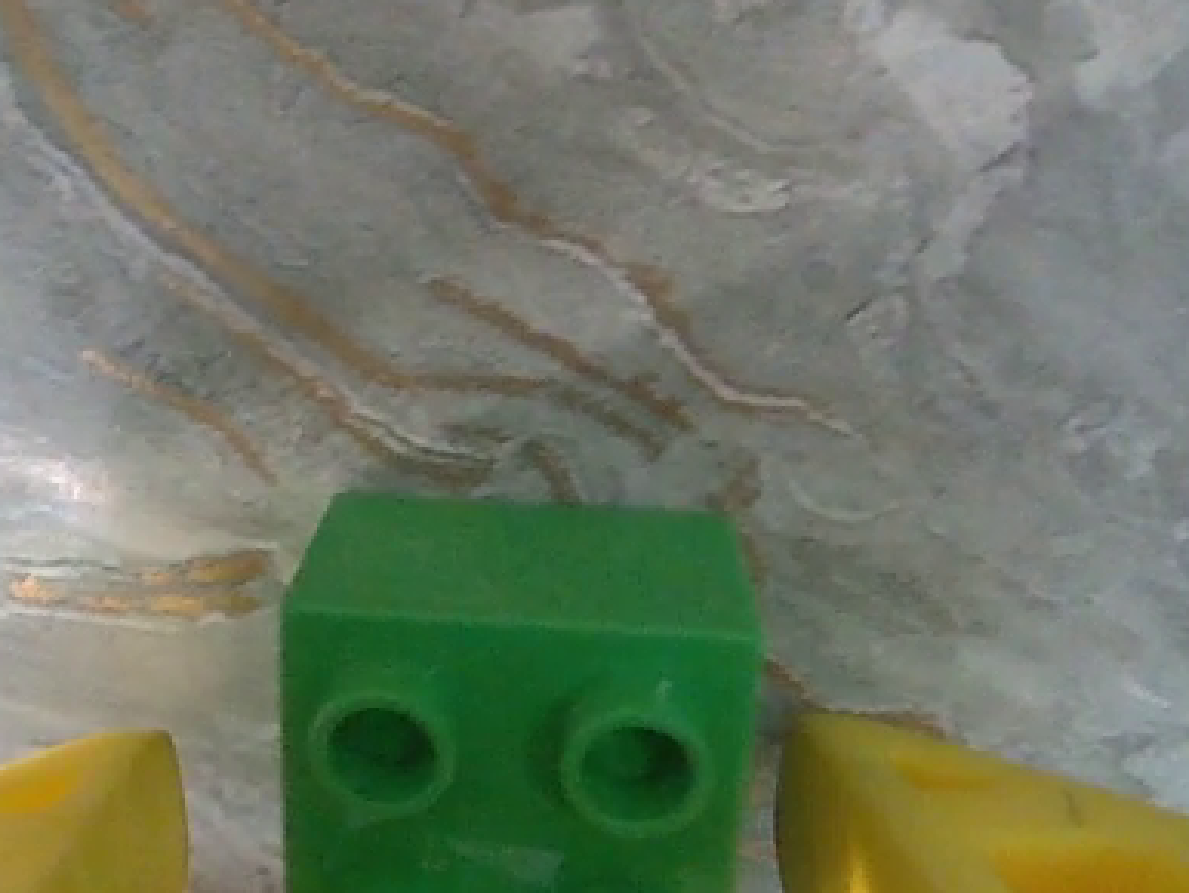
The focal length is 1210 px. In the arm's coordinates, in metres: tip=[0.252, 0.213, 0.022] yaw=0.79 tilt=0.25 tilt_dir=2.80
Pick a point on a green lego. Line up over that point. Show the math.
Green lego: at (515, 682)
Where the gripper would land: (483, 783)
Error right in the image ≈ 0.004 m
Error up in the image ≈ 0.016 m
Image right, in the arm's axes = (cos(yaw), sin(yaw)) = (cos(0.79), sin(0.79)) = (0.704, 0.710)
Image up, in the arm's axes = (-sin(yaw), cos(yaw)) = (-0.710, 0.704)
Move = error right × image right + error up × image up = 0.004 × (0.704, 0.710) + 0.016 × (-0.710, 0.704) = (-0.009, 0.014) m
Goal = tip + move = (0.252, 0.213) + (-0.009, 0.014) = (0.243, 0.227) m
Distance to move = √((-0.009)² + 0.014²) = 0.017 m
Lined up before the move (within 0.02 m)? 0.017 < 0.02, so yes
